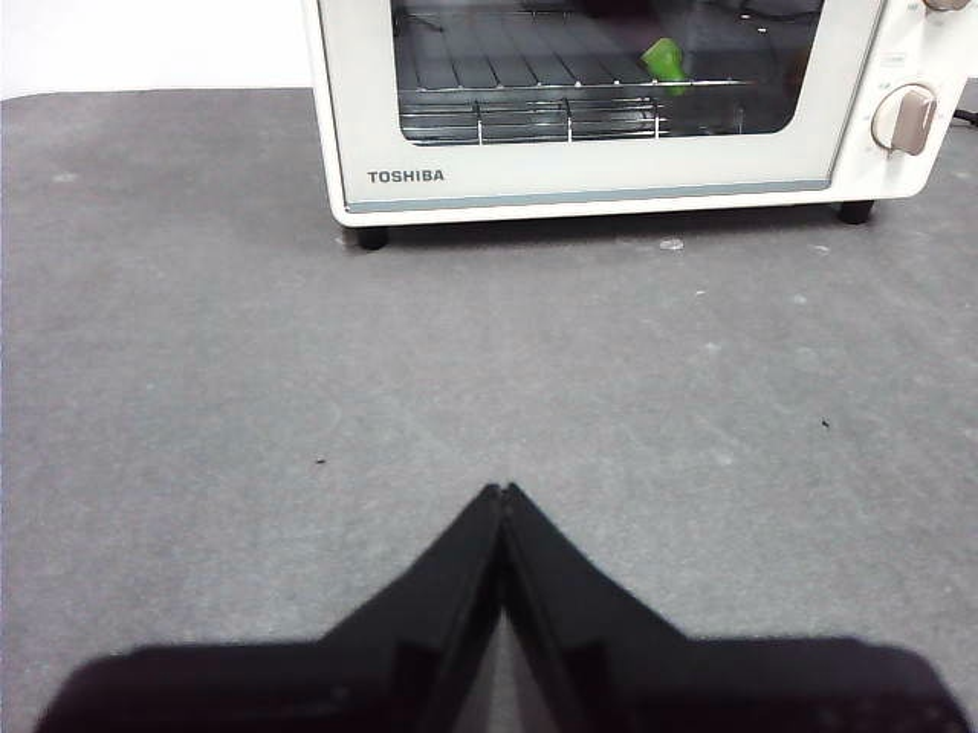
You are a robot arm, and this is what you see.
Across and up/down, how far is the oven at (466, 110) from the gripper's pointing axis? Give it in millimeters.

left: 19 mm, up: 70 mm

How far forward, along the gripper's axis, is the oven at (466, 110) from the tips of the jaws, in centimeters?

28.6 cm

